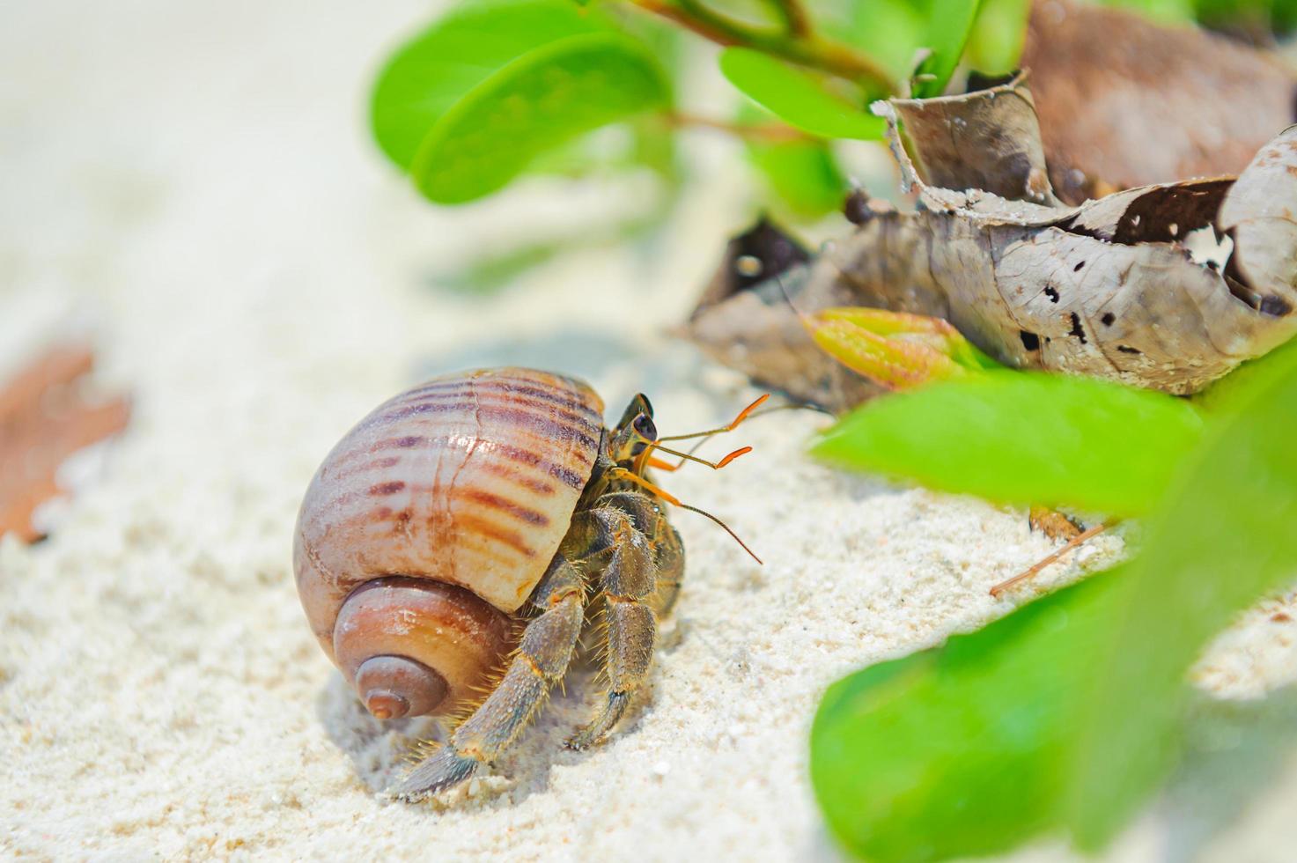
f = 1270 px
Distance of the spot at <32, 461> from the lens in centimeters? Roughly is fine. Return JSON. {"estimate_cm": 15}
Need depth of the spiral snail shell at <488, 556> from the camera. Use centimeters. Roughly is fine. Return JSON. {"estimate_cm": 11}
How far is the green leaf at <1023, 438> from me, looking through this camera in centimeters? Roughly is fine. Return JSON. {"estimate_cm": 8}
